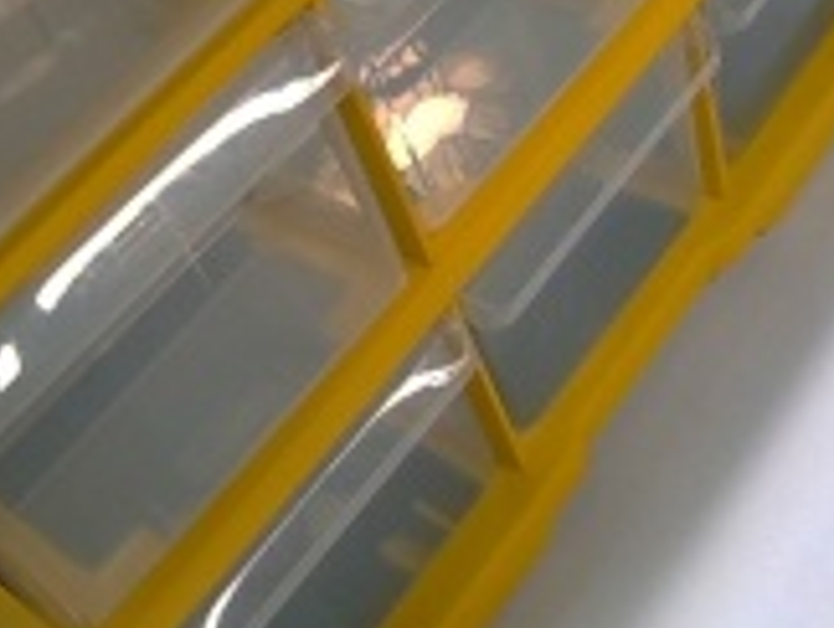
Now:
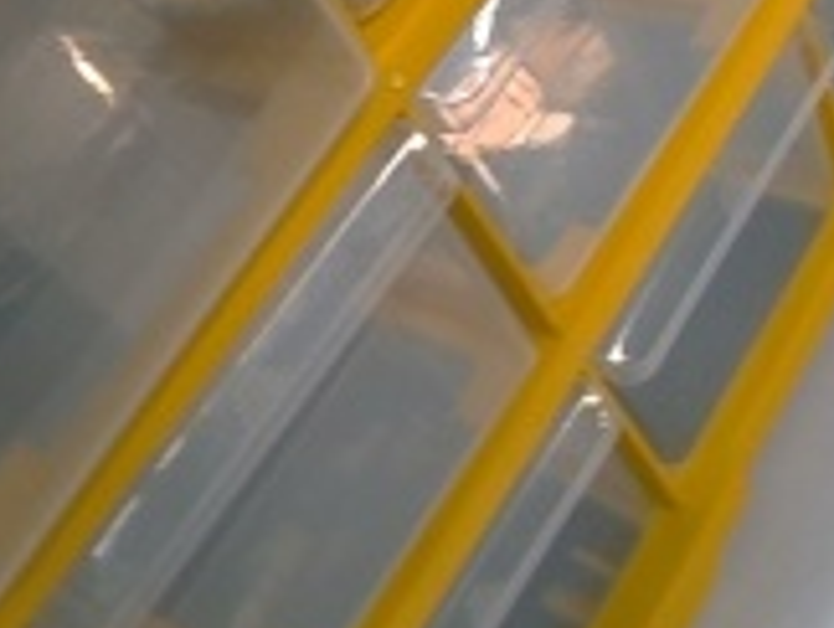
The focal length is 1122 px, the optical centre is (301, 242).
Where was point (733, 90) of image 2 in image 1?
[620, 70]
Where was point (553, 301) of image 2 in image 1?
[428, 232]
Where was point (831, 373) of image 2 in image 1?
[676, 367]
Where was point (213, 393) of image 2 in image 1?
[93, 233]
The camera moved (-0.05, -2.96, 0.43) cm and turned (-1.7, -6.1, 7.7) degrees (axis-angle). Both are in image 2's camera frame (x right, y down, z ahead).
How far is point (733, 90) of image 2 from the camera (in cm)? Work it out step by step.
Match in image 1: (620, 70)
Lens distortion: small
With the camera's turn undone = (620, 70) rotated by (1.7, 6.1, -7.7) degrees = (726, -22)
Parallax in y = -22 - 90 = -112 px
Pixels from centre = -22 - 242 = -264 px
Depth = (focal length * move down - pixels from centre * move ahead) / parallax = (1122 * (-2.96) - (-264) * 0.43) / (-112) = (-3321.12 - (-113.52)) / (-112) = -3207.6 / (-112) = 28.6 cm
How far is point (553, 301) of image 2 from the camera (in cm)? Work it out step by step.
Match in image 1: (428, 232)
Lens distortion: small
With the camera's turn undone = (428, 232) rotated by (1.7, 6.1, -7.7) degrees = (546, 173)
Parallax in y = 173 - 301 = -128 px
Pixels from centre = 173 - 242 = -69 px
Depth = (focal length * move down - pixels from centre * move ahead) / parallax = (1122 * (-2.96) - (-69) * 0.43) / (-128) = (-3321.12 - (-29.67)) / (-128) = -3291.45 / (-128) = 25.7 cm
